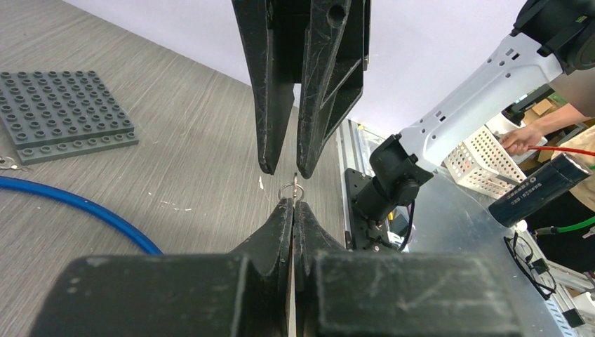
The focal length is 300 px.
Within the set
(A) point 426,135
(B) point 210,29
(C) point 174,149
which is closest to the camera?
(A) point 426,135

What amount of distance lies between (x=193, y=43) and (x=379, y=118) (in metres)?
0.480

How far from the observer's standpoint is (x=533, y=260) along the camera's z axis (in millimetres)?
703

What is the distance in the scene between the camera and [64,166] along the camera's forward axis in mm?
357

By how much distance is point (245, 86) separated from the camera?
0.673 metres

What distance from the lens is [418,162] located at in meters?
0.433

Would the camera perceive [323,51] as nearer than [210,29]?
Yes

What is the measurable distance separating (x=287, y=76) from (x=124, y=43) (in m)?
0.549

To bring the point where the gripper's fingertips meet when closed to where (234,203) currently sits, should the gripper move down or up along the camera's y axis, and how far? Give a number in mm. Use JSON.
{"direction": "down", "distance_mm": 31}

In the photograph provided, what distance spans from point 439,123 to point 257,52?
0.340 metres

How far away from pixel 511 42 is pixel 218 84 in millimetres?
502

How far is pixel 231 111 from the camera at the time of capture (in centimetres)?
58.5

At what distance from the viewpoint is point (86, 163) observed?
0.372 m

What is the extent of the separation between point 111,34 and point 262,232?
2.177 ft

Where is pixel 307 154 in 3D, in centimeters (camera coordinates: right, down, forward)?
(0.5, -0.7, 15.6)

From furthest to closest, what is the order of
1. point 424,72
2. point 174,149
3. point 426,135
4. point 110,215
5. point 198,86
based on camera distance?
point 424,72, point 198,86, point 174,149, point 426,135, point 110,215

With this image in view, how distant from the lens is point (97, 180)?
0.364 meters

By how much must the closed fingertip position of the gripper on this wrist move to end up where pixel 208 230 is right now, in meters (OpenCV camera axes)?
(-0.110, 0.060, 0.236)

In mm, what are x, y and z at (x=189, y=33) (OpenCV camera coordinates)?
(-231, -291, 646)

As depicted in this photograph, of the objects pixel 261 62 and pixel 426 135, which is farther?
pixel 426 135

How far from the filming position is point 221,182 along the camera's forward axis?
0.450 meters

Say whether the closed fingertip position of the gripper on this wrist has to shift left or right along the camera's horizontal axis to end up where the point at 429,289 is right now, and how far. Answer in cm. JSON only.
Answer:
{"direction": "right", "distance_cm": 1.7}

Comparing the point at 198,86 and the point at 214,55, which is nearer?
the point at 198,86

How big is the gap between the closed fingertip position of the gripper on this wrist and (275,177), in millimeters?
364

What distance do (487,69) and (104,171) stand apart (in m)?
0.500

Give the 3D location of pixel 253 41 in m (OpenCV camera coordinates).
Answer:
(-0.023, -0.066, 0.156)

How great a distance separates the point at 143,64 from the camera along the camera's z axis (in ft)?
1.852
